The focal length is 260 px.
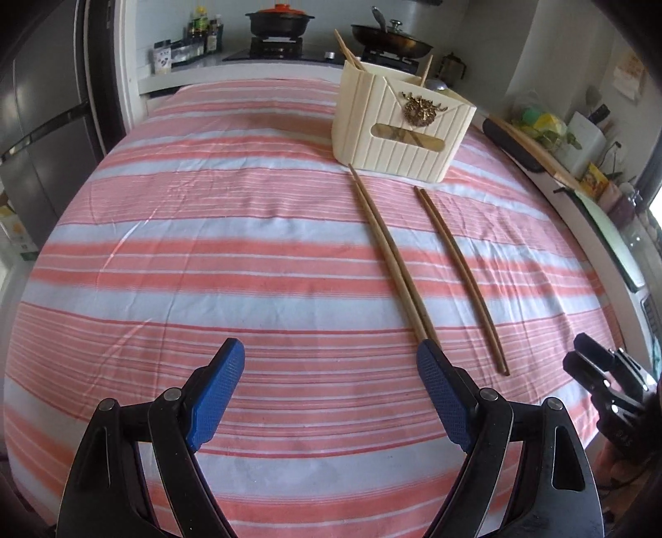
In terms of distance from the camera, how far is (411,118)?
0.771ft

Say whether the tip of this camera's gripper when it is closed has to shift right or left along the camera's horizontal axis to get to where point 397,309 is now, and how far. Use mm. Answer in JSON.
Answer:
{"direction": "right", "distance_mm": 52}

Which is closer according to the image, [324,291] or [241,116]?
[324,291]

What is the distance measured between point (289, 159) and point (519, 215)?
0.363m

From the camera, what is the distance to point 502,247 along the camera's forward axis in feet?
0.868

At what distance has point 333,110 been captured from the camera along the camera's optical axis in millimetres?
422

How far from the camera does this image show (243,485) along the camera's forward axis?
100 mm

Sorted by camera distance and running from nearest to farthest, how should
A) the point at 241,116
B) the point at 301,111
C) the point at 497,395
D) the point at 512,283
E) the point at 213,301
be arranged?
1. the point at 497,395
2. the point at 213,301
3. the point at 512,283
4. the point at 241,116
5. the point at 301,111

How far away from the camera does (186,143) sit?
0.281 metres

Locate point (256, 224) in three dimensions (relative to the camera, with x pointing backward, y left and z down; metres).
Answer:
(-0.215, 0.063, -0.044)

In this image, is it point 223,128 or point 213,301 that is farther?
point 223,128

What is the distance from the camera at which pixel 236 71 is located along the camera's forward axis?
0.485 metres

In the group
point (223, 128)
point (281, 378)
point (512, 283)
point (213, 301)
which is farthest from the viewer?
point (223, 128)

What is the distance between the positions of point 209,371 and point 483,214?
0.350 meters

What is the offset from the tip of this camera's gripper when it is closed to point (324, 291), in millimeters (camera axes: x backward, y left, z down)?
(-56, 3, -22)

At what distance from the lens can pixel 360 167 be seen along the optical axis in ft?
0.965

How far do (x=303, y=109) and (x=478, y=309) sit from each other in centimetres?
43.0

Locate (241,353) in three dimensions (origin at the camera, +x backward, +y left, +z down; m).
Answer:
(-0.109, 0.040, 0.036)

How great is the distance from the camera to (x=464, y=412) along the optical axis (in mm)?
64

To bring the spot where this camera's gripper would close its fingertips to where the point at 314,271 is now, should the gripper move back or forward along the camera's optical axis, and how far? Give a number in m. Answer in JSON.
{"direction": "forward", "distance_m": 0.065}

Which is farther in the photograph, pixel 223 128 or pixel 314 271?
pixel 223 128

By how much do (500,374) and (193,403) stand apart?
0.214 metres

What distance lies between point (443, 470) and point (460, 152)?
19.55 inches

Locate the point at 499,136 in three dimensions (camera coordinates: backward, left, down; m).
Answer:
(-0.505, -0.464, -0.374)

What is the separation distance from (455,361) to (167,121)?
53.5cm

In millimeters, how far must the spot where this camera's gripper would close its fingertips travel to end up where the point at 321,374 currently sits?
34

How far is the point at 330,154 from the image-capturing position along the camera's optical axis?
0.306 metres
